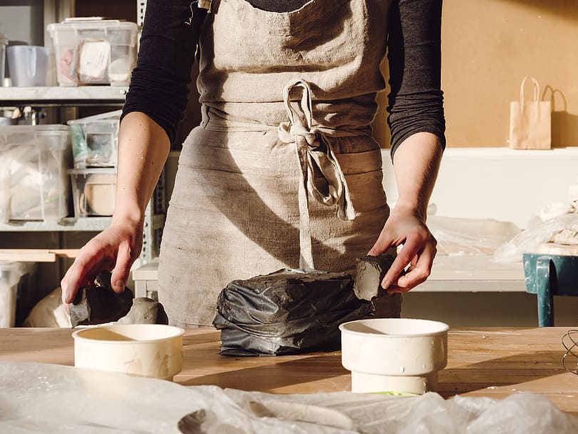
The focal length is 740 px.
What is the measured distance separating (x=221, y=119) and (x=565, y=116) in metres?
2.11

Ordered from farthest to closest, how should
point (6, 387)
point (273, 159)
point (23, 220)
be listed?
point (23, 220) → point (273, 159) → point (6, 387)

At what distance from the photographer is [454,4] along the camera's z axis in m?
3.12

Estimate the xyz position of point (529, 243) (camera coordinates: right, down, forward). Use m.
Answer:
(0.79, 0.09, 2.44)

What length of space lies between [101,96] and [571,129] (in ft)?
6.23

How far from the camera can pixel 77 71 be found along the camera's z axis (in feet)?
8.46

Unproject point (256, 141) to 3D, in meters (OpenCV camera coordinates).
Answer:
(-0.06, -0.14, 1.37)

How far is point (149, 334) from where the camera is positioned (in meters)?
0.81

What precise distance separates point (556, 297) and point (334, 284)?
2291 millimetres

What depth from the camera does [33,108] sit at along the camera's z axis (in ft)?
9.91

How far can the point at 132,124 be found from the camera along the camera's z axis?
49.6 inches

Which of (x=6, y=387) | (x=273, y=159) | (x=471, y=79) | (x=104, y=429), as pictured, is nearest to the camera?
(x=104, y=429)

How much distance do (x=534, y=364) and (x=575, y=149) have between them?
231 cm

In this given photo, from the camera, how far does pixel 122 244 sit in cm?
101

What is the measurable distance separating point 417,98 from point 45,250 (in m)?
1.87

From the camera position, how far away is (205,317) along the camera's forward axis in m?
1.40

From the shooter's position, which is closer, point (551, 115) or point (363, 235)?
point (363, 235)

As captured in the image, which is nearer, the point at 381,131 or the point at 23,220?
the point at 23,220

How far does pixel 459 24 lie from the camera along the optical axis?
3.13 meters

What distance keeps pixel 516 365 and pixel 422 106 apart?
21.4 inches

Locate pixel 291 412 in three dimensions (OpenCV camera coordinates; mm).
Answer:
(3, 174, 658)

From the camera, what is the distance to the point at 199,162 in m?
1.43

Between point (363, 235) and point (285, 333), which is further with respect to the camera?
point (363, 235)
